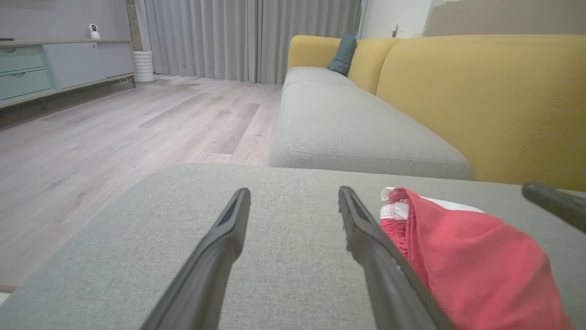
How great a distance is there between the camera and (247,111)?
2.06m

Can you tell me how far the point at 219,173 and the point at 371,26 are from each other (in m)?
2.98

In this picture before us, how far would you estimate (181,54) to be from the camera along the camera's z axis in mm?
3342

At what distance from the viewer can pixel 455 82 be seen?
765 millimetres

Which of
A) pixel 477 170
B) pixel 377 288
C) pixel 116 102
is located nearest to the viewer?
pixel 377 288

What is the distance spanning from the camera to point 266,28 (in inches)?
125.91

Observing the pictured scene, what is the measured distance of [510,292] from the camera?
0.16 m

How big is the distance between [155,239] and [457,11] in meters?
1.76

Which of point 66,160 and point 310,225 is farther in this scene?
point 66,160

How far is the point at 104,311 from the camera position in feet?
0.59

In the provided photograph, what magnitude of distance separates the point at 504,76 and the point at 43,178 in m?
1.75

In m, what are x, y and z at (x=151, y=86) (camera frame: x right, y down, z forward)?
(-1.699, -1.064, 2.642)

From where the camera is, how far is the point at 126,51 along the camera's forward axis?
2.30 m

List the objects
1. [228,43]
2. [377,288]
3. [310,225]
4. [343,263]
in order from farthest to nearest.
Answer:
[228,43]
[310,225]
[343,263]
[377,288]

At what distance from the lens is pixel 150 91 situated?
95.99 inches

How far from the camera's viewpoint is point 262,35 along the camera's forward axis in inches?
127.39

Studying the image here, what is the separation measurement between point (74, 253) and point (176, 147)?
3.850ft

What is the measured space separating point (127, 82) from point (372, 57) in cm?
295.6

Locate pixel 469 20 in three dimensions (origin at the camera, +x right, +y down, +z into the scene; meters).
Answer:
(0.930, -0.814, 1.121)

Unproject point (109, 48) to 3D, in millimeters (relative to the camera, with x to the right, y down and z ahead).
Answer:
(-1770, -1226, 2069)

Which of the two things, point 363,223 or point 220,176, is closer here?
point 363,223

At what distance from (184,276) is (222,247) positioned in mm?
15

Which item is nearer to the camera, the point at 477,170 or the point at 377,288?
the point at 377,288
